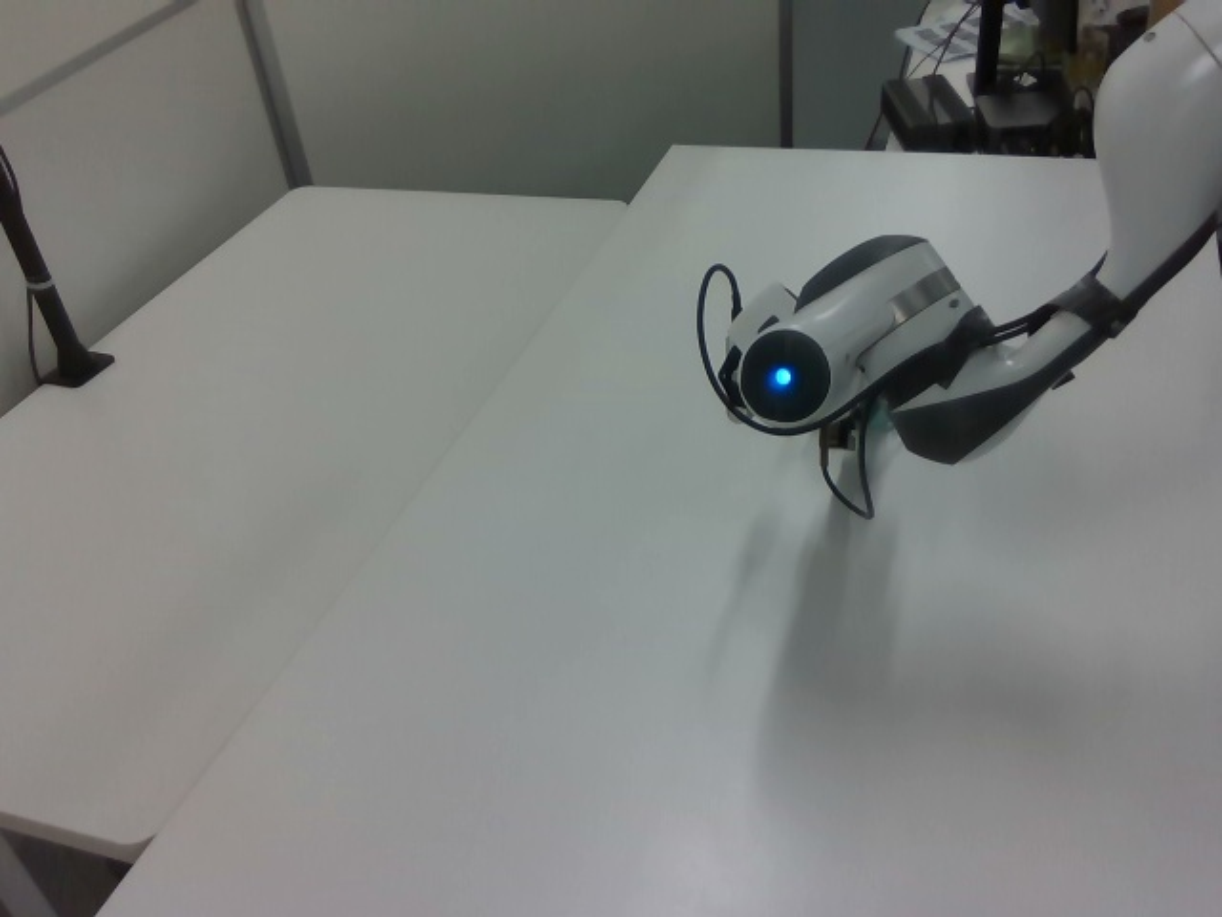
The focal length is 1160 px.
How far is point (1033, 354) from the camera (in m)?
0.82
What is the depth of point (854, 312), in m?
0.84
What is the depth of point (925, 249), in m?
0.86
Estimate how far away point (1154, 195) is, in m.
0.76
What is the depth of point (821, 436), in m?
1.08
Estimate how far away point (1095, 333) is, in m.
0.80
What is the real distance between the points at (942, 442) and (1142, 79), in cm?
27.1
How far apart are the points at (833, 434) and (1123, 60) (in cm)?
41.4
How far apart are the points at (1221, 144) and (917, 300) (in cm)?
21.3
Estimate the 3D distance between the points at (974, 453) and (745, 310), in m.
0.25
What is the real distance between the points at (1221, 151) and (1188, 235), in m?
0.06
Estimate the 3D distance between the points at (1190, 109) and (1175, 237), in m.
0.08
